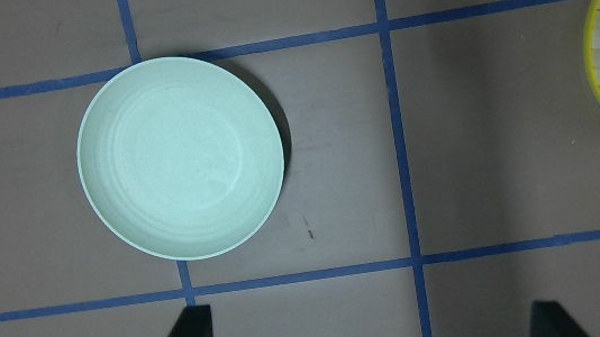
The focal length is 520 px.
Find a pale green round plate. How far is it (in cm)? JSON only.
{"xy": [180, 155], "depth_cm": 52.5}
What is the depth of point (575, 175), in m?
0.515
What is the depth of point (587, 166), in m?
0.513
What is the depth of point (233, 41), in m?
0.506
